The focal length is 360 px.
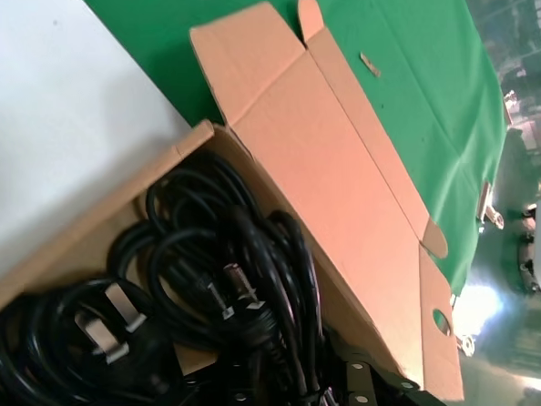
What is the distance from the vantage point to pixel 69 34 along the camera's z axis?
18.4 centimetres

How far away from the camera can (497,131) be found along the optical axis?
606 mm

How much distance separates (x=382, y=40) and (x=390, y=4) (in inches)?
2.40

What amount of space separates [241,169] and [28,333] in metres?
0.117

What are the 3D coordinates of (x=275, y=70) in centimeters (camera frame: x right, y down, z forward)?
(0.3, -9.1, 24.6)

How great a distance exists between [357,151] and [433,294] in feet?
0.516

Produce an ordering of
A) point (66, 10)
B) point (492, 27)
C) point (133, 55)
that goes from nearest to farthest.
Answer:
point (66, 10) → point (133, 55) → point (492, 27)

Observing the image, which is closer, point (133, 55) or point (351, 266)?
point (133, 55)

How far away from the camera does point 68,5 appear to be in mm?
185

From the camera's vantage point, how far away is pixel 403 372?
0.781ft

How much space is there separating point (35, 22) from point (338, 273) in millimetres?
206

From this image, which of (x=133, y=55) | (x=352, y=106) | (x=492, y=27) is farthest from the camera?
(x=492, y=27)

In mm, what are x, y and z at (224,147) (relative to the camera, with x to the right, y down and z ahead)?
(-23, -29, 183)

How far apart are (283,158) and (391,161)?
0.202m

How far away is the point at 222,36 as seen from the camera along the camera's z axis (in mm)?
205

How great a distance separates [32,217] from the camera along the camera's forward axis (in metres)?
0.163

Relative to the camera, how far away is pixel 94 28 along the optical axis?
193 mm

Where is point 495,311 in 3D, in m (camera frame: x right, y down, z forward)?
(1.548, 0.751, 2.415)

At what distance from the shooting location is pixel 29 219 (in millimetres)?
162

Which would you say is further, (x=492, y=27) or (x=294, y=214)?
(x=492, y=27)

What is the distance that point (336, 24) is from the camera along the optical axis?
0.349m

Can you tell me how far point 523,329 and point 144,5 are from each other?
3419mm
